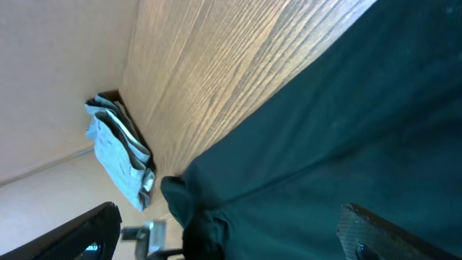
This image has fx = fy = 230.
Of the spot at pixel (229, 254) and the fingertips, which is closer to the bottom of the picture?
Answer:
The spot at pixel (229, 254) is closer to the bottom edge than the fingertips.
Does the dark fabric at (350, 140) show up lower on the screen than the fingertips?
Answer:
No.
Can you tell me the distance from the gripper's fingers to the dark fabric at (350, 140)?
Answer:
My estimate: 153 millimetres.
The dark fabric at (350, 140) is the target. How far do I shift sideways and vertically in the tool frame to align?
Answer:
The gripper should go 105 millimetres right and 22 millimetres down.
